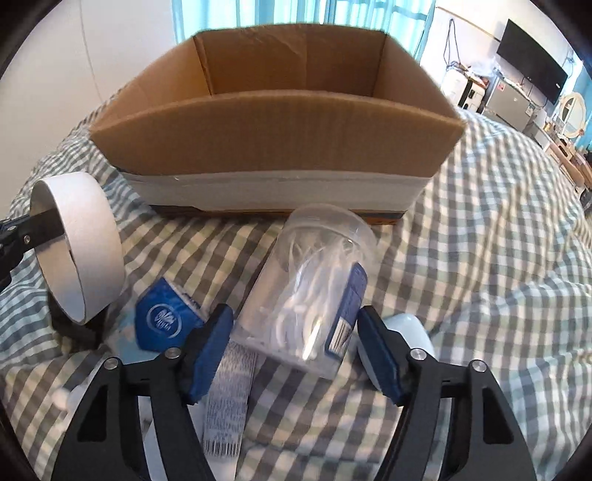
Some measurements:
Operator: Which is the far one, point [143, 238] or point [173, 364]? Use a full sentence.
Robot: Of the pair point [143, 238] and point [173, 364], the one farther out is point [143, 238].
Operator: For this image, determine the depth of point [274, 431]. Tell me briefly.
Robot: Looking through the camera, point [274, 431] is about 10.6 cm away.
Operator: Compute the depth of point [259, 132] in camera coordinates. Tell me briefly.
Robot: Along the camera's viewing axis, point [259, 132] is 9.4 cm out.
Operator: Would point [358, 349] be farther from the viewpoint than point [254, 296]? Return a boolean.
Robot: True
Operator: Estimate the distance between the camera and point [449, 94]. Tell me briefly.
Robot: Point [449, 94] sits 107.7 cm from the camera.
